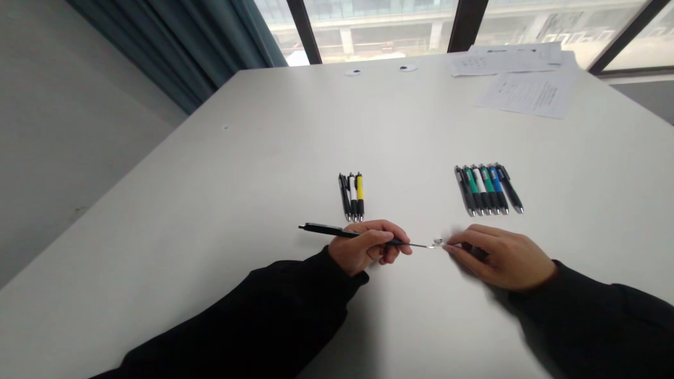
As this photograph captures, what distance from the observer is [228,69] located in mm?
1186

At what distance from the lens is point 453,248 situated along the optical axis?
0.256m

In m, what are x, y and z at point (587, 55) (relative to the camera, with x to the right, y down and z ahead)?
(1.399, -1.007, 0.960)

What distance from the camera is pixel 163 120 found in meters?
1.371

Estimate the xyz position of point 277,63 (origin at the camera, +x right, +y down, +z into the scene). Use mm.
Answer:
(-283, -835, 1115)

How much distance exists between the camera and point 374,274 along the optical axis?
0.898 feet

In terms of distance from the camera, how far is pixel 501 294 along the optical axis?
0.211 meters

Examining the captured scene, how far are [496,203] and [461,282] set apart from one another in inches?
7.03

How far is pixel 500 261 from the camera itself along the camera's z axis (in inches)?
7.72

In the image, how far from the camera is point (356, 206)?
0.351 m

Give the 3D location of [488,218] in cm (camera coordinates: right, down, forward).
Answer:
(24.7, 6.2, 28.8)

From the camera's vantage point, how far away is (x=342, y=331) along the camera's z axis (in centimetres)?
21.5

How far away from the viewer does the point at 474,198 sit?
0.309m
